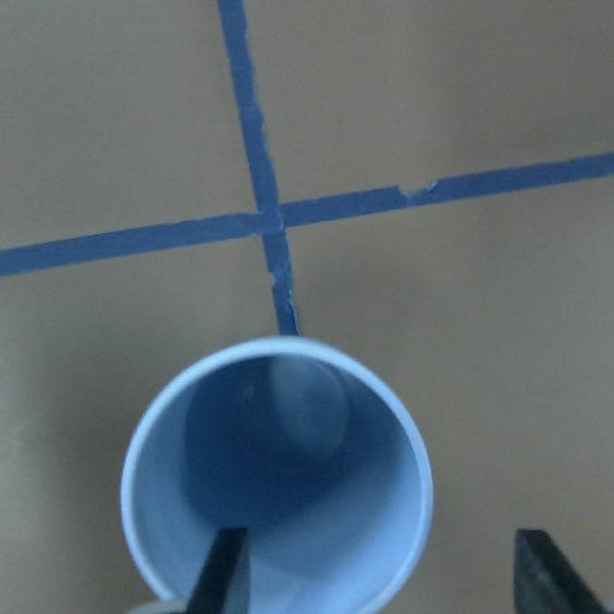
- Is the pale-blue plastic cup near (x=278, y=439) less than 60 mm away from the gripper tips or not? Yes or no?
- no
